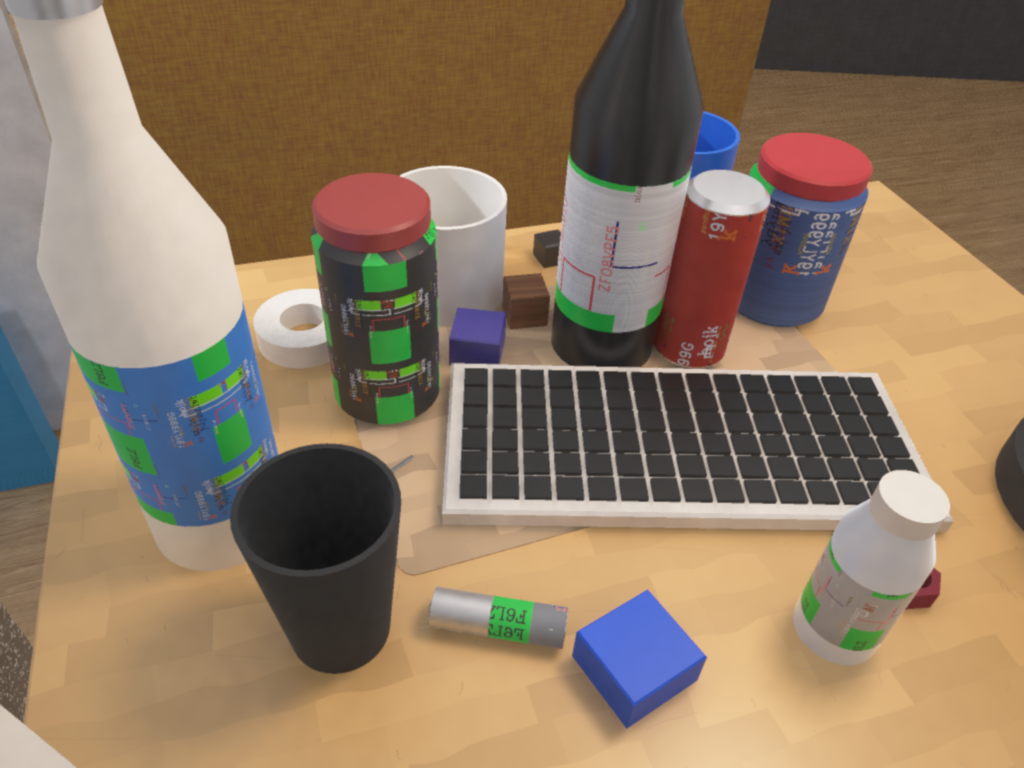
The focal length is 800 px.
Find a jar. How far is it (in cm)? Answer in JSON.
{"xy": [378, 295], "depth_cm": 45.0}
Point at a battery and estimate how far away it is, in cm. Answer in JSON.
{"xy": [498, 617], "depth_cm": 40.7}
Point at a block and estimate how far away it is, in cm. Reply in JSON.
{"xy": [637, 657], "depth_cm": 38.7}
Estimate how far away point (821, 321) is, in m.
0.631
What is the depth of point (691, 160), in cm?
48.1
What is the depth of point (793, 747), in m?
0.385
